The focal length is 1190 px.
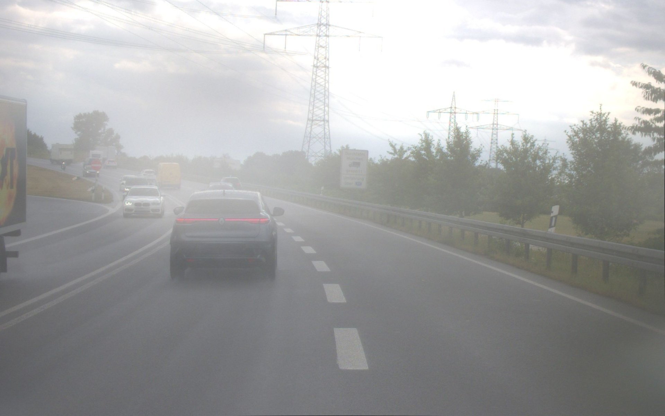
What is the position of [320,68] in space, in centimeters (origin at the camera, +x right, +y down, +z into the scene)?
(-55, -792, 7019)

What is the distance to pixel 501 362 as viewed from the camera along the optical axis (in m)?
10.5

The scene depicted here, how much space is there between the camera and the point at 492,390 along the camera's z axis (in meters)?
9.27

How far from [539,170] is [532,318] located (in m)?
35.5

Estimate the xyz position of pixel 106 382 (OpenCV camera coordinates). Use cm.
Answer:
(-177, 141, 941)

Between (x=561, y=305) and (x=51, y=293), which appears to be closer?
(x=561, y=305)

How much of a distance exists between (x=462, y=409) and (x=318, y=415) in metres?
1.02

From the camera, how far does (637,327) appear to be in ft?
43.8

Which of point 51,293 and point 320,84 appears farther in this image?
point 320,84

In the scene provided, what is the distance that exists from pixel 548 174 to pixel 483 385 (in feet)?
132

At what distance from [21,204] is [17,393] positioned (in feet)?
36.4

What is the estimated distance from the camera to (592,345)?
11807mm

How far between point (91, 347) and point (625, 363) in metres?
5.06

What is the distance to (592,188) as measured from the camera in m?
38.5

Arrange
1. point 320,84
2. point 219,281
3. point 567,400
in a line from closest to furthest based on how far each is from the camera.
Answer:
point 567,400 < point 219,281 < point 320,84

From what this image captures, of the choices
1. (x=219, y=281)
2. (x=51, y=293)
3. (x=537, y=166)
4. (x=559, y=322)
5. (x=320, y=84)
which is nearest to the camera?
(x=559, y=322)

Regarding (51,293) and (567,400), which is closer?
(567,400)

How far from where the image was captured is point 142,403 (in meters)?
8.46

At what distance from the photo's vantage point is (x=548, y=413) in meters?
7.98

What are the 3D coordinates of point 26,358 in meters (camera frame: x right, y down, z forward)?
(-2.71, 1.37, 10.58)

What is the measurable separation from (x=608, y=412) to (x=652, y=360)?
8.95 ft

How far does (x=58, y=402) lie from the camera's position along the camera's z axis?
335 inches

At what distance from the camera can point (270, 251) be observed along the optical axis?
60.9 ft
